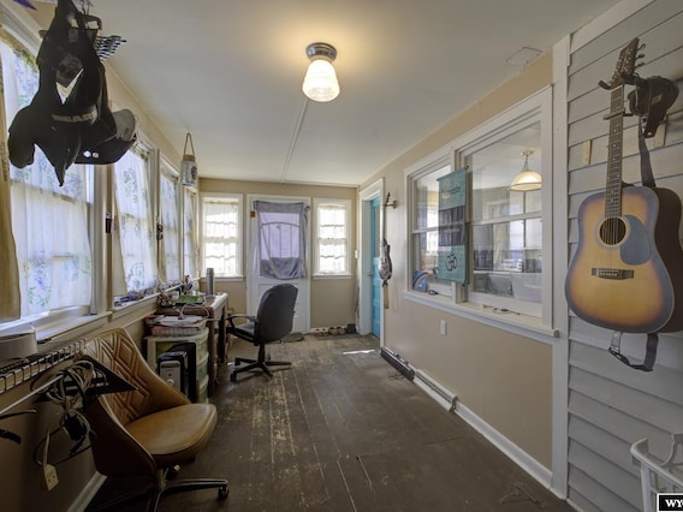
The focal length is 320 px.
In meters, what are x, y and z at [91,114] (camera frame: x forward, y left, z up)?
(1.21, 0.90, 0.51)

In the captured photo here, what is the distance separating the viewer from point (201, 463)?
6.57 feet

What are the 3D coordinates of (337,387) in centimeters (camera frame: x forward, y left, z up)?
(309, 3, -127)

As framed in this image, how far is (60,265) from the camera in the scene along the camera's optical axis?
1611 mm

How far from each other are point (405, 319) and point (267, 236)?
2564 millimetres

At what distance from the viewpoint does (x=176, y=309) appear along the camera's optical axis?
2.79 meters

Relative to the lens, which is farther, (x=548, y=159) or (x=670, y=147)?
(x=548, y=159)

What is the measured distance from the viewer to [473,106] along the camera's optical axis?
7.84 feet

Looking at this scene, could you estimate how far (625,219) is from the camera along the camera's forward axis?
115cm

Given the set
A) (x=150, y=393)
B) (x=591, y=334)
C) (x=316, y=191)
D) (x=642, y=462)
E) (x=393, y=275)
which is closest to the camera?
(x=642, y=462)

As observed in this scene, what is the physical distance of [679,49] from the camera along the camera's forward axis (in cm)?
116

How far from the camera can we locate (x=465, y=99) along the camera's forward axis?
7.58 feet

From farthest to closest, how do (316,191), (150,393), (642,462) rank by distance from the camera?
(316,191), (150,393), (642,462)

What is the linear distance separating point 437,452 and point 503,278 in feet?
4.10

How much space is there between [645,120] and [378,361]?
10.8ft

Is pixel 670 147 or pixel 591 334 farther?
pixel 591 334

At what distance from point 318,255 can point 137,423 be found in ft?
12.3

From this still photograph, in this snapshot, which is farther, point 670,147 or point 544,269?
point 544,269

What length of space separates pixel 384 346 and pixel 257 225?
8.58 feet

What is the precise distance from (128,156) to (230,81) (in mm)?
961

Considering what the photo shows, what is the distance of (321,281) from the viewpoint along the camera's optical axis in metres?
5.27

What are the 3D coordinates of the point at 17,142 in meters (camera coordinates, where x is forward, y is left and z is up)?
(1.16, 1.11, 0.39)

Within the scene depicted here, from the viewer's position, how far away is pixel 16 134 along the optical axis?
3.78 ft
